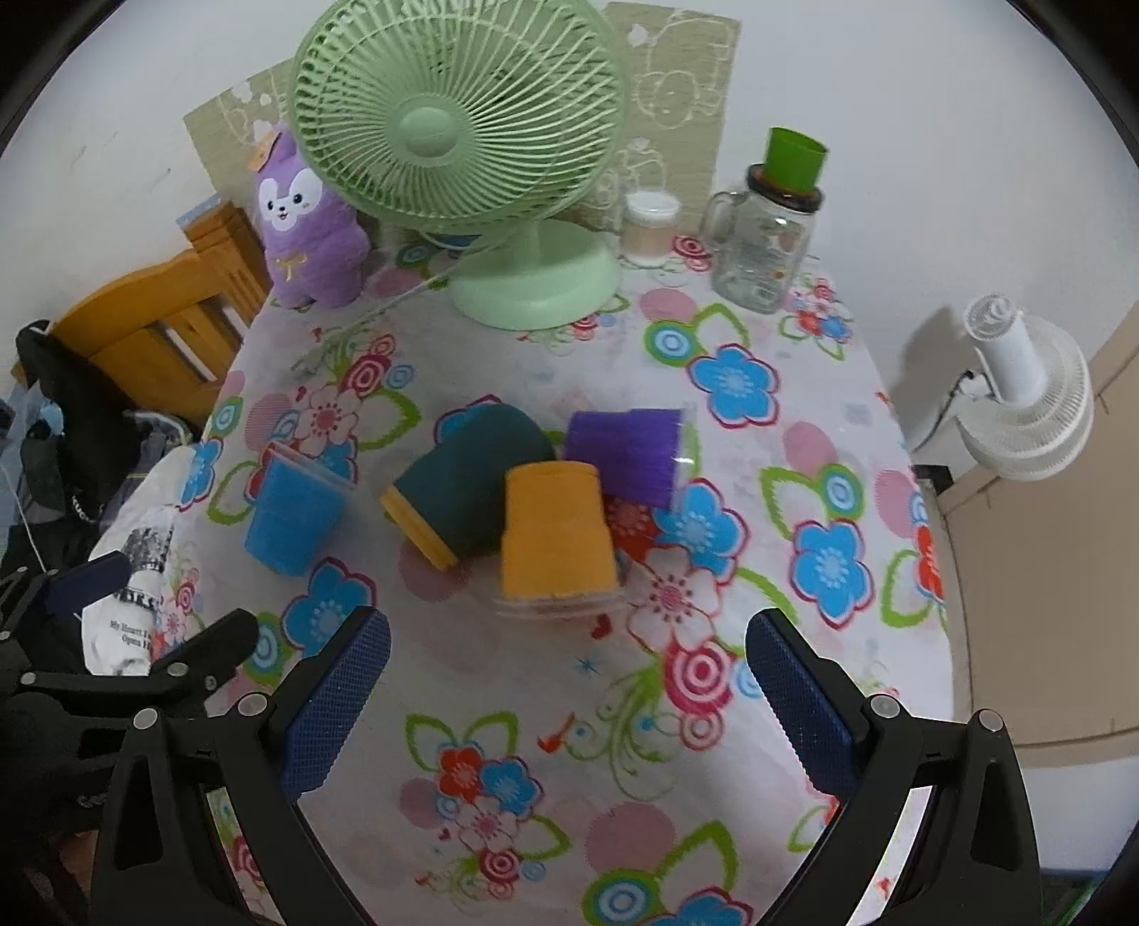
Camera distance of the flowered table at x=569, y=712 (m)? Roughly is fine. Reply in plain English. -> The flowered table at x=569, y=712 is at a depth of 0.25 metres.
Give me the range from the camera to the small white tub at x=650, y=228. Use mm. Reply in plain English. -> The small white tub at x=650, y=228 is at a depth of 372 millimetres.
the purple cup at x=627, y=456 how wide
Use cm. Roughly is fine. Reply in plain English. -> Measured across, the purple cup at x=627, y=456 comes to 7 centimetres.
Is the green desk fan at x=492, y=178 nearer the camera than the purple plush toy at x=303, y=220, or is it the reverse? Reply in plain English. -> Of the green desk fan at x=492, y=178 and the purple plush toy at x=303, y=220, the lower depth value goes to the green desk fan.
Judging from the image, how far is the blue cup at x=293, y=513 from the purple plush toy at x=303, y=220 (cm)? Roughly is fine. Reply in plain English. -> The distance separating the blue cup at x=293, y=513 and the purple plush toy at x=303, y=220 is roughly 30 centimetres.
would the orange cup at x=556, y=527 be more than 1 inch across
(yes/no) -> Yes
